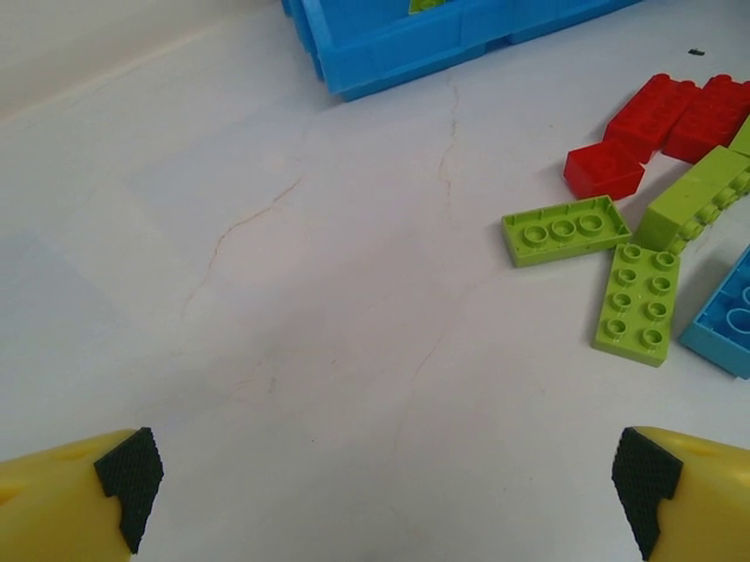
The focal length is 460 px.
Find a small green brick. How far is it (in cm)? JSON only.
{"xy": [590, 225], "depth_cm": 26.2}
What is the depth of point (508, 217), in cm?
26.7
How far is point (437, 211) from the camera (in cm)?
29.7
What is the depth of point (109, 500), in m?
0.080
